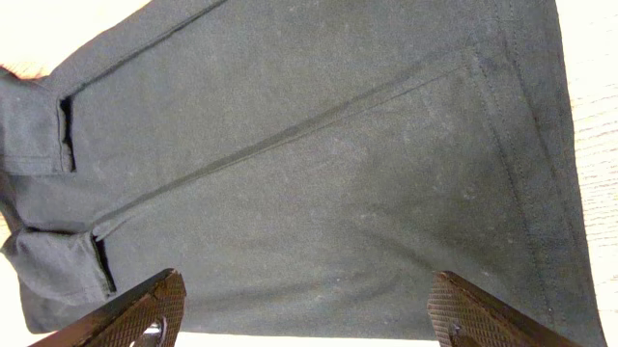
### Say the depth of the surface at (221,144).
25.0 cm

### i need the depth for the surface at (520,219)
17.3 cm

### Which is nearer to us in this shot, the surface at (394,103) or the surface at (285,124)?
The surface at (394,103)

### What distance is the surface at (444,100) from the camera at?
17.5 cm

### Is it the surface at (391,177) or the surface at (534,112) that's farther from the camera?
The surface at (391,177)

